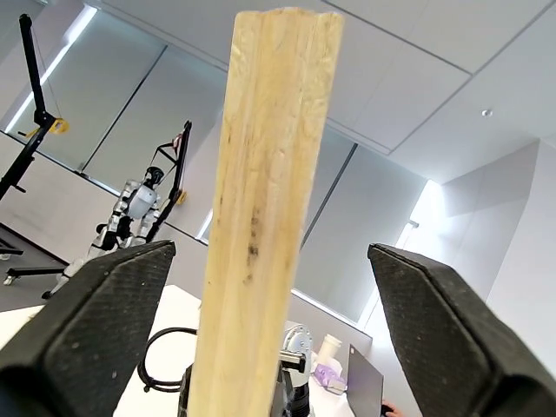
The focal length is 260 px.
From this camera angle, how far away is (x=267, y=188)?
0.085 metres

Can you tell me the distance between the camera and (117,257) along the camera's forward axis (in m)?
0.074

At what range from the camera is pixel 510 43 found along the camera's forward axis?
1330 millimetres

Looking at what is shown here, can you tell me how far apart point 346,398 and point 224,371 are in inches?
48.43

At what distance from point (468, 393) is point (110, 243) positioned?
7.117ft

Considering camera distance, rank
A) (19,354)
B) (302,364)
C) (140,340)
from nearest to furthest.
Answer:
(19,354)
(140,340)
(302,364)

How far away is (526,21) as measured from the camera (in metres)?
1.212

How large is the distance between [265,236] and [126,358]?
0.170 ft

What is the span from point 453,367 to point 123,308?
0.086 meters

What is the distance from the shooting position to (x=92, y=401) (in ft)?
0.202

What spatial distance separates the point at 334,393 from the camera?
1.085 meters

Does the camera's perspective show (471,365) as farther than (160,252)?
No

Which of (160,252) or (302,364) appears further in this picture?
(302,364)

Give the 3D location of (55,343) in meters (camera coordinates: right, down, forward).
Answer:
(-0.044, 0.023, 0.052)

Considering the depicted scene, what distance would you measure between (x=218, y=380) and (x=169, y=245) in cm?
5.5

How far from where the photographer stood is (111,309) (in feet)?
0.219

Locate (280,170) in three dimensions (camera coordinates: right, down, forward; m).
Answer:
(0.001, -0.019, 0.086)

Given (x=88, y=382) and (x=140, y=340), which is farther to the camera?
(x=140, y=340)

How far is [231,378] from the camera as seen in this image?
10.3cm

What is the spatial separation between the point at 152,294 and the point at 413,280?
0.264ft

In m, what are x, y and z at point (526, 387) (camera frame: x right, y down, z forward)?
(0.058, 0.037, 0.061)

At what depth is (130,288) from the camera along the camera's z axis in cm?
7.4

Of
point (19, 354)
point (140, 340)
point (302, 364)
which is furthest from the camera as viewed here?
point (302, 364)
